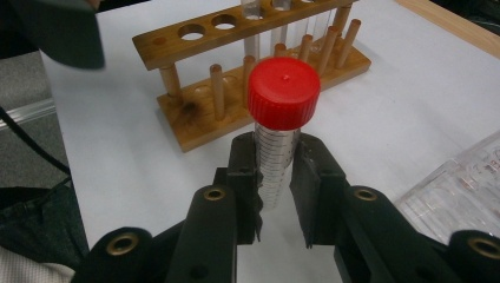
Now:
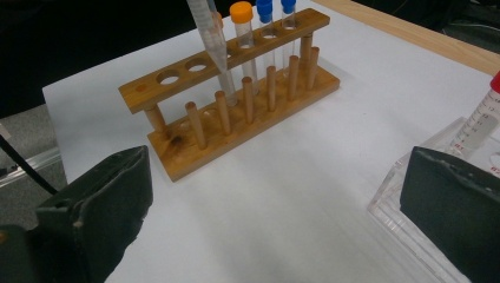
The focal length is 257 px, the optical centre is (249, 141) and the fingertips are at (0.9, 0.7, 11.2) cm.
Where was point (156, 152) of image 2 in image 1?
[166, 118]
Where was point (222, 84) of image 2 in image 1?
[247, 49]
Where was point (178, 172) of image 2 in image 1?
[190, 143]
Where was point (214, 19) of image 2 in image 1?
out of view
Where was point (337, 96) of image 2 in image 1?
[366, 78]
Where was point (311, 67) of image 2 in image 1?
[347, 43]
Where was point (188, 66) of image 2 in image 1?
[214, 23]
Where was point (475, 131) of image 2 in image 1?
out of view
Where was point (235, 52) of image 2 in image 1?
[268, 13]
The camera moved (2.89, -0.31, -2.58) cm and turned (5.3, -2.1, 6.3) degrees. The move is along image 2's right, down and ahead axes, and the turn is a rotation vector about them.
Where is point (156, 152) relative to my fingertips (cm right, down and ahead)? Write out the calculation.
Match in image 1: (166, 118)
Lens distortion: small
Without the rotation = (166, 118) rotated by (-5.3, 2.1, -6.3) degrees = (176, 151)
Shift in x = 176 - 156 = 20 px
Pixels from centre = 176 - 249 = -73 px
Depth = (focal length * move right - pixels from centre * move ahead) / shift = (257 * 2.89 - (-73) * (-2.58)) / 20 = (742.73 - 188.34) / 20 = 554.39 / 20 = 27.7 cm
Right of the camera = (x - centre x) * depth / focal length = (156 - 249) * 27.7 / 257 = -10.0 cm
Down from the camera = (y - centre y) * depth / focal length = (152 - 141) * 27.7 / 257 = 1.2 cm
From the fingertips = (right, down, depth) - fingertips = (-10.0, 1.2, 27.7) - (0.9, 0.7, 11.2) = (-10.9, 0.5, 16.5) cm
Between the fingers? no
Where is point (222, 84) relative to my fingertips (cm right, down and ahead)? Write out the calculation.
Match in image 1: (247, 49)
Lens distortion: small
Without the rotation = (247, 49) rotated by (-5.3, 2.1, -6.3) degrees = (248, 75)
Shift in x = 248 - 222 = 26 px
Pixels from centre = 248 - 249 = -1 px
Depth = (focal length * move right - pixels from centre * move ahead) / shift = (257 * 2.89 - (-1) * (-2.58)) / 26 = (742.73 - 2.58) / 26 = 740.15 / 26 = 28.5 cm
Right of the camera = (x - centre x) * depth / focal length = (222 - 249) * 28.5 / 257 = -3.0 cm
Down from the camera = (y - centre y) * depth / focal length = (84 - 141) * 28.5 / 257 = -6.3 cm
From the fingertips = (right, down, depth) - fingertips = (-3.0, -6.3, 28.5) - (0.9, 0.7, 11.2) = (-3.9, -7.0, 17.3) cm
Between the fingers? no
